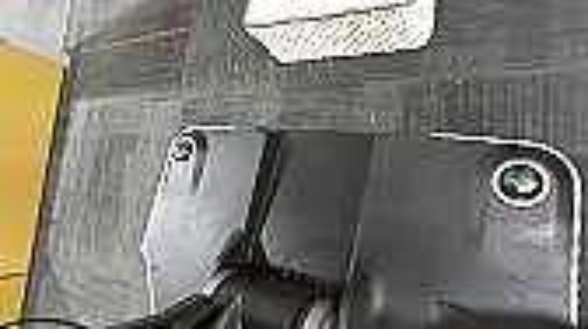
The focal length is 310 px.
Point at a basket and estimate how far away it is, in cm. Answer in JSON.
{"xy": [348, 22], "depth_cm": 62.4}
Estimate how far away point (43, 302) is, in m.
1.242
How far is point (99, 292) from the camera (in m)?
1.094
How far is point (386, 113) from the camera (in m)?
0.706
